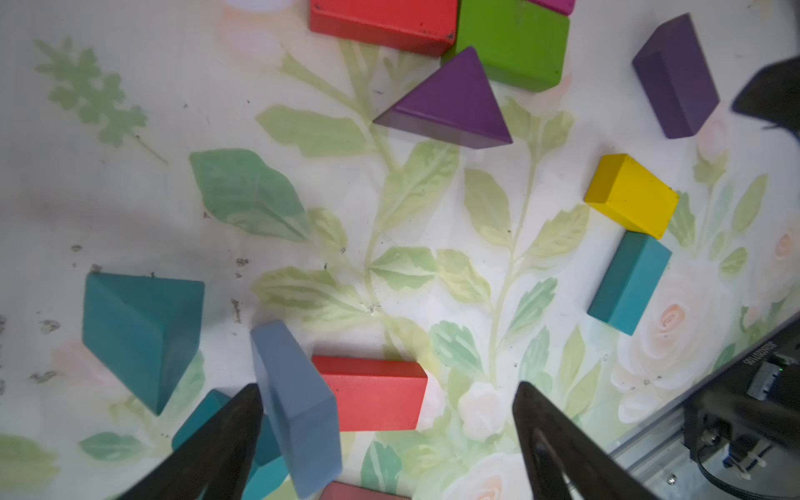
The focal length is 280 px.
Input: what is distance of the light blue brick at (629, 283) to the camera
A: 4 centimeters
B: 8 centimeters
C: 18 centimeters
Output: C
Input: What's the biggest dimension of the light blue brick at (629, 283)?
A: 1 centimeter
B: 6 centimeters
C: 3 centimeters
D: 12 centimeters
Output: B
